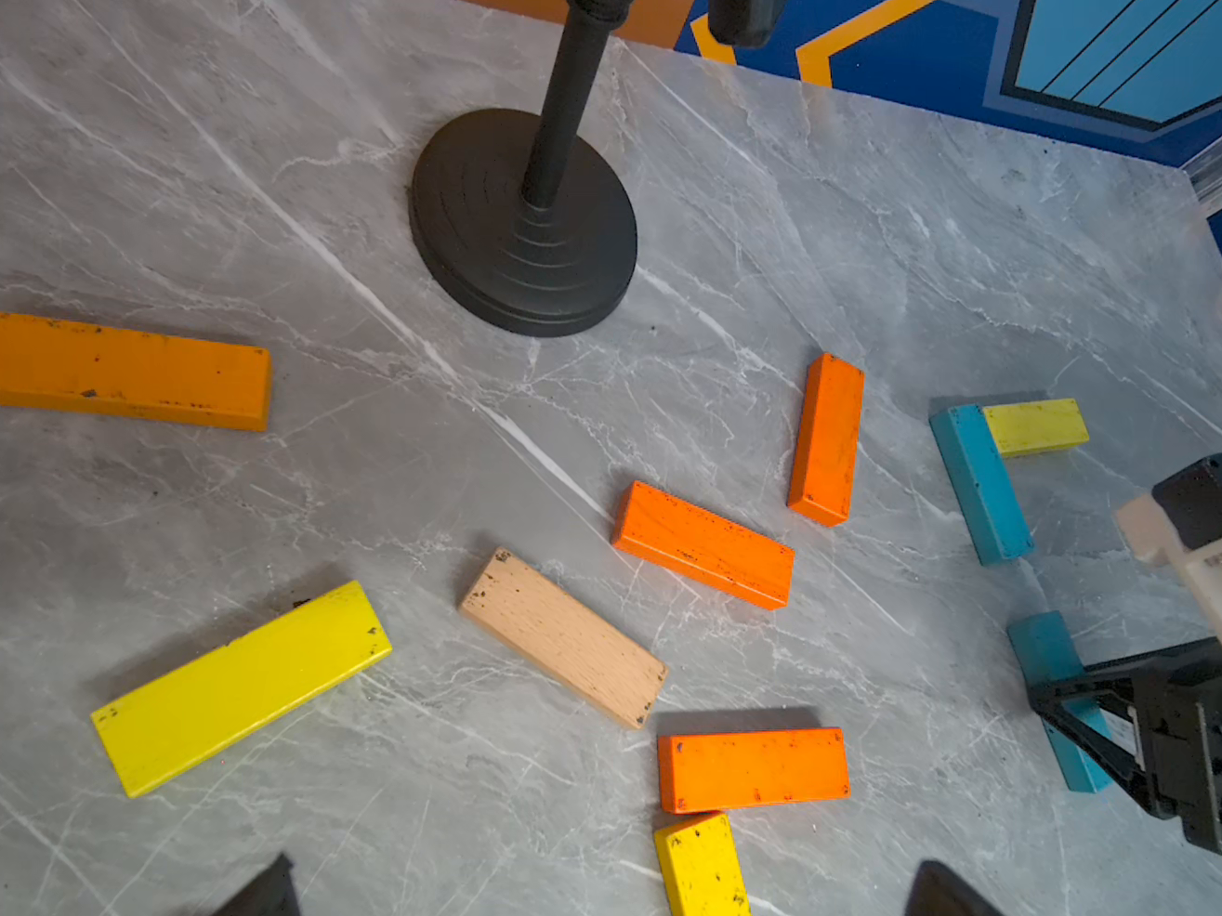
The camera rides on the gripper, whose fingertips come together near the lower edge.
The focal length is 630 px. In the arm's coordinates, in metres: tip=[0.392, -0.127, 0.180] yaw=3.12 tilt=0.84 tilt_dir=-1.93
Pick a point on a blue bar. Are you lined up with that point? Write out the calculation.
Blue bar: pixel (979, 484)
Going straight down, the gripper lands at: (464, 815)
Error right in the image ~ 0.285 m
Error up in the image ~ 0.162 m
Image right, in the arm's axes = (cos(yaw), sin(yaw)) = (cos(3.12), sin(3.12)) = (-1.000, 0.022)
Image up, in the arm's axes = (-sin(yaw), cos(yaw)) = (-0.022, -1.000)
Move = error right * image right + error up * image up = 0.285 * (-1.000, 0.022) + 0.162 * (-0.022, -1.000) = (-0.289, -0.156) m
Target = tip + move = (0.392, -0.127) + (-0.289, -0.156) = (0.103, -0.283) m
Length of the move = sqrt((-0.289)**2 + (-0.156)**2) = 0.328 m
Lined up (within 0.02 m)? 0.328 >= 0.02, so no
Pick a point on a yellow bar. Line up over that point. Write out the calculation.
Yellow bar: pixel (1034, 426)
Going straight down, the gripper lands at: (464, 815)
Error right in the image ~ 0.342 m
Error up in the image ~ 0.207 m
Image right, in the arm's axes = (cos(yaw), sin(yaw)) = (cos(3.12), sin(3.12)) = (-1.000, 0.022)
Image up, in the arm's axes = (-sin(yaw), cos(yaw)) = (-0.022, -1.000)
Move = error right * image right + error up * image up = 0.342 * (-1.000, 0.022) + 0.207 * (-0.022, -1.000) = (-0.347, -0.199) m
Target = tip + move = (0.392, -0.127) + (-0.347, -0.199) = (0.045, -0.326) m
Length of the move = sqrt((-0.347)**2 + (-0.199)**2) = 0.400 m
Lined up already (within 0.02 m)? 0.400 >= 0.02, so no
